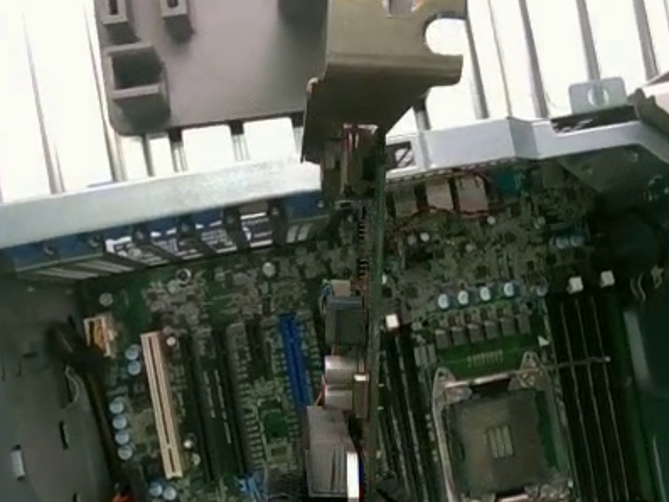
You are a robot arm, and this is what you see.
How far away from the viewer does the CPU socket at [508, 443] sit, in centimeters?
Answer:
The CPU socket at [508, 443] sits about 40.6 cm away.
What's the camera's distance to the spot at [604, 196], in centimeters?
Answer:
The depth is 41.8 cm.
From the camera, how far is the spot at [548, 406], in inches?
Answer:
Roughly 16.2 in from the viewpoint.
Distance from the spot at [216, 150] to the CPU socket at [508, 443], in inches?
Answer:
Just about 10.2 in.
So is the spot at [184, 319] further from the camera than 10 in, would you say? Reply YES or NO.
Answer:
YES.
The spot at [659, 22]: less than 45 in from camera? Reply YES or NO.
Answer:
YES.
